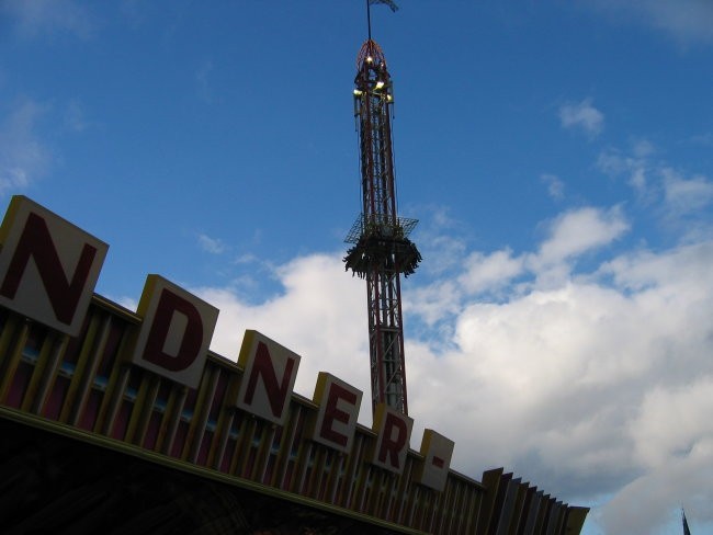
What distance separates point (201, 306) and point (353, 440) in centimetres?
1087

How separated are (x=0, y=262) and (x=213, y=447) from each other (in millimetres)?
10125

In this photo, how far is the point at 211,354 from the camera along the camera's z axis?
2458 centimetres

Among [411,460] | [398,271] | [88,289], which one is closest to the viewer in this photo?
[88,289]

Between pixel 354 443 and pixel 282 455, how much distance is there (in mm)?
4619

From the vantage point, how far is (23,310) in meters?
18.7

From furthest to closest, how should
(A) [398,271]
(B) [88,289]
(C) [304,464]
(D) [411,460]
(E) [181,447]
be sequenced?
(A) [398,271]
(D) [411,460]
(C) [304,464]
(E) [181,447]
(B) [88,289]

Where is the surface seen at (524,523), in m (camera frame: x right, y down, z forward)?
(10.15, 15.44, 45.72)

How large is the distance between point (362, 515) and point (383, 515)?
6715 millimetres

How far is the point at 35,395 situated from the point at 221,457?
7.49m

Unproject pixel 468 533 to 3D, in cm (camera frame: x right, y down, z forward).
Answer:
(609, 1440, 4106)

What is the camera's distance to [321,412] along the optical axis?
96.5ft

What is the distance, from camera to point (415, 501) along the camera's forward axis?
36.2 metres

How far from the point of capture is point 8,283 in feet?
60.2

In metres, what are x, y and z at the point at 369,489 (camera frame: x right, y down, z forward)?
(0.55, 9.68, 33.06)

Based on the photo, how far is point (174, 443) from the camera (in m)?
23.9

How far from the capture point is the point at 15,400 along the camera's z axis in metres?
19.2

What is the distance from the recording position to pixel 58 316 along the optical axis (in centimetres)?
1970

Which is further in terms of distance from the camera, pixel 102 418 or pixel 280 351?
pixel 280 351

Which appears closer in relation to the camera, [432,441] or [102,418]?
[102,418]

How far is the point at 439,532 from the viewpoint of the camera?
38.3 meters

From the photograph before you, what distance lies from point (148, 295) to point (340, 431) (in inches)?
449
